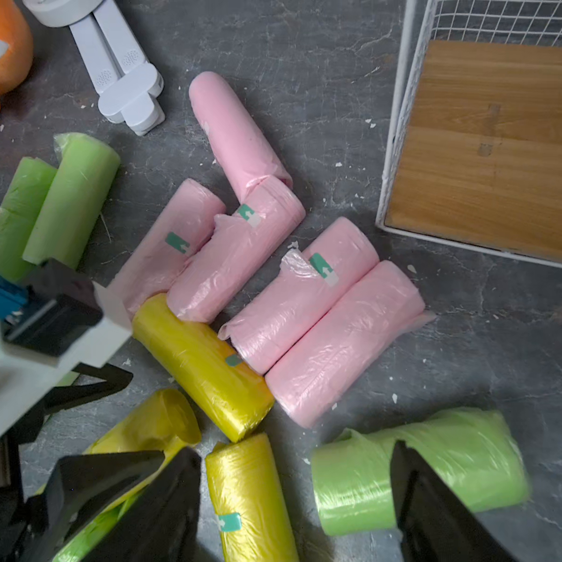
> If the green roll at pixel <88, 168> and the yellow roll at pixel <241, 471> were packed into a tray keeping their left-to-right order from the photo, which end would the yellow roll at pixel <241, 471> go in, right or left?
[a] right
[b] left
a
> Suppose the picture is mirrored left-to-right. Is the green roll at pixel <88, 168> then to the right or left of the yellow roll at pixel <241, 471>?
[a] left
[b] right
b
